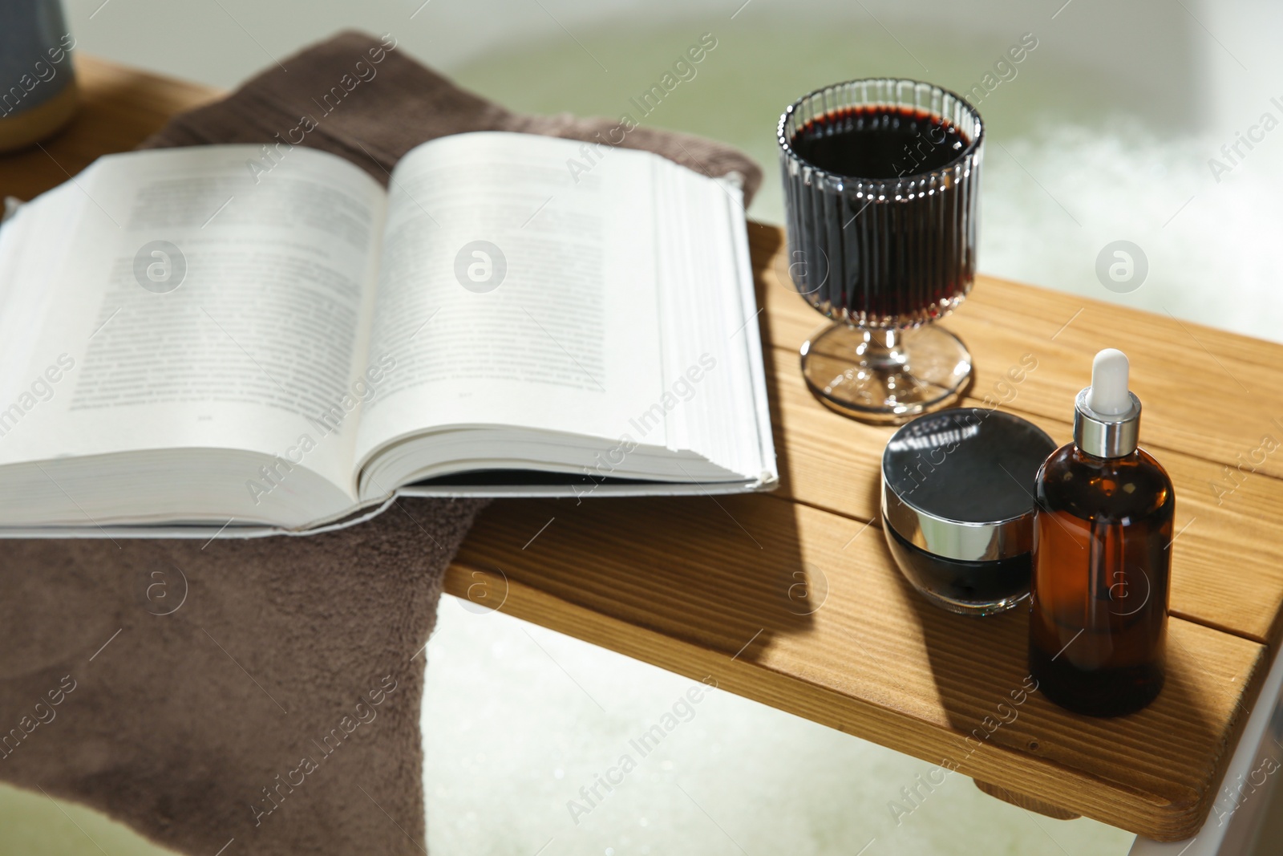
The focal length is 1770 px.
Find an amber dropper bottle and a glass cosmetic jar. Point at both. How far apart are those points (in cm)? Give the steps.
Amber dropper bottle: pixel (1101, 556), depth ≈ 51.0 cm
Glass cosmetic jar: pixel (964, 506), depth ≈ 55.6 cm
Gap in the image plane ≈ 3.3 cm
Depth gap = 55.6 - 51.0 = 4.6 cm
Straight-line distance = √(gap in the image plane² + depth gap²) = √(3.3² + 4.6²) = 5.7 cm
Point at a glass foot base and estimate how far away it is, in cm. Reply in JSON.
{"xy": [885, 371], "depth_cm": 66.0}
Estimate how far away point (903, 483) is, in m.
0.57
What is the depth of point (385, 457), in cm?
60.3
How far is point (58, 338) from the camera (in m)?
0.65
